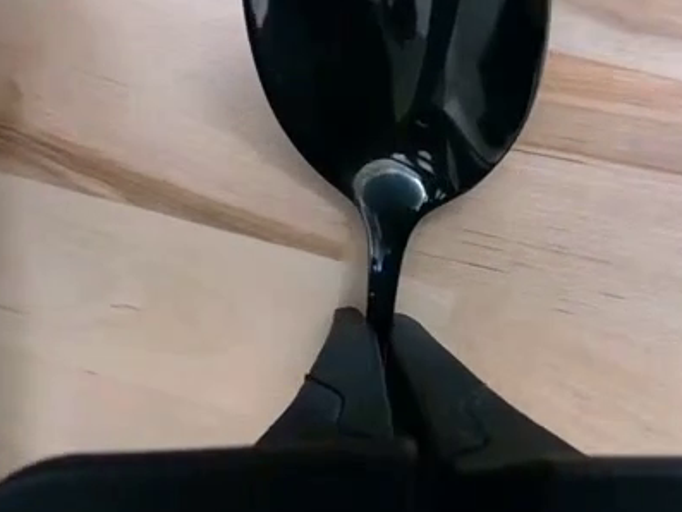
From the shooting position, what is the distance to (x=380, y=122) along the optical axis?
0.279ft

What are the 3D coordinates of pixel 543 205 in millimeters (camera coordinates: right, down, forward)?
(33, -8, 90)

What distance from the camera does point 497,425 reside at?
0.064 m

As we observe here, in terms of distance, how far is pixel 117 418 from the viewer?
126 millimetres

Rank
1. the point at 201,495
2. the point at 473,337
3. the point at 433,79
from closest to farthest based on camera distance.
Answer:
the point at 201,495 → the point at 433,79 → the point at 473,337

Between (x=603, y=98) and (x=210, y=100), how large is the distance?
2.44 inches

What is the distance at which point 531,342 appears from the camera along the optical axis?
100 mm

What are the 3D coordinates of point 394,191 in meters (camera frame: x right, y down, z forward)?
(0.008, -0.010, 0.088)

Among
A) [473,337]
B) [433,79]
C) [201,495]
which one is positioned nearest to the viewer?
[201,495]

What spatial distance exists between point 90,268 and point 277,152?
0.047 meters

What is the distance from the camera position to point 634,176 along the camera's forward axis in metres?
0.085

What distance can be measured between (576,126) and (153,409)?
102mm

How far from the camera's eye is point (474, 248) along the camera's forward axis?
0.310ft

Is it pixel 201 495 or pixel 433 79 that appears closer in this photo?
pixel 201 495

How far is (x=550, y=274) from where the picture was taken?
94 mm

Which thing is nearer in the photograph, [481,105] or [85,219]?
[481,105]

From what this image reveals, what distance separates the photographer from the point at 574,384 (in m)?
0.101

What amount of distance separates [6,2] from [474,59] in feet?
0.257

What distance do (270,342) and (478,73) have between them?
0.063 m

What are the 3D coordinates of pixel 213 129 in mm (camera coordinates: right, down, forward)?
(-22, -22, 95)

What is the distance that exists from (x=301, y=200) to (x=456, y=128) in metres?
0.029

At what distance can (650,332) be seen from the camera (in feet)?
0.311
